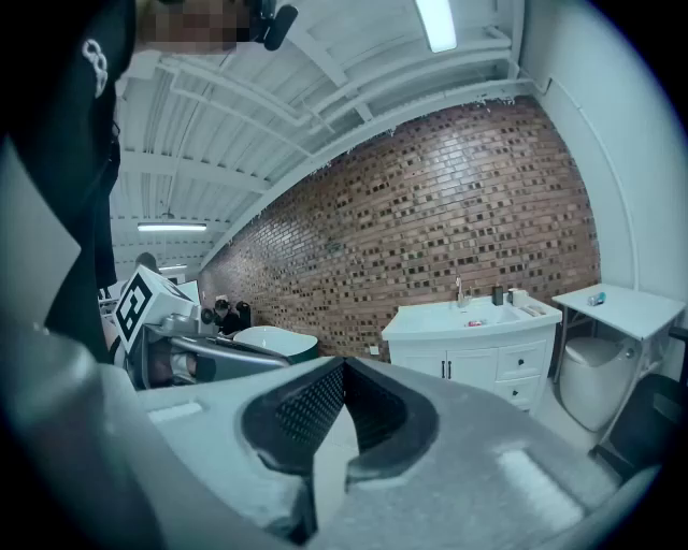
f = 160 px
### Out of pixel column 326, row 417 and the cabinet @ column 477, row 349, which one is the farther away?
the cabinet @ column 477, row 349

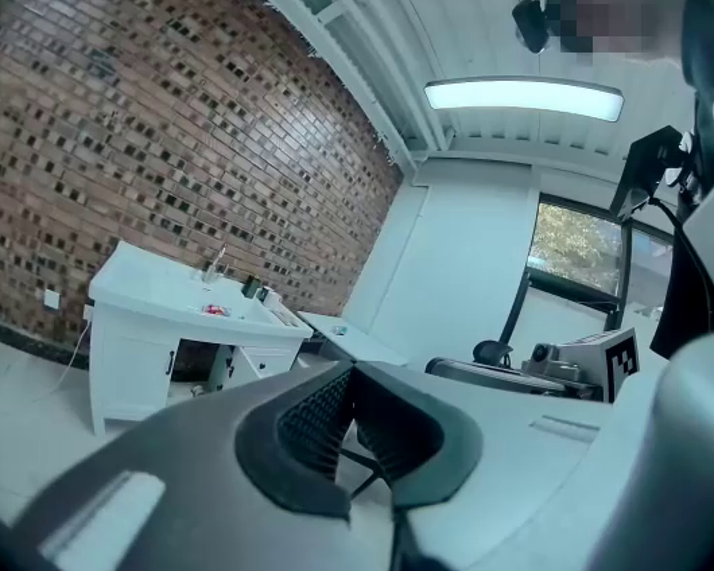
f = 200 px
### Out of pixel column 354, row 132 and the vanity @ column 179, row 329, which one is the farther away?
pixel column 354, row 132

